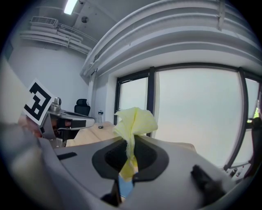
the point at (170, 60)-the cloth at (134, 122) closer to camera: The cloth at (134, 122).
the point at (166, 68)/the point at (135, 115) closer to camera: The point at (135, 115).
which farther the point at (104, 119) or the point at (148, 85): The point at (104, 119).
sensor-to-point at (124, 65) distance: 104.6 cm.
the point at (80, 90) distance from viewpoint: 165.0 cm.
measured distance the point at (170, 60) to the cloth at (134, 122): 108.9 cm.
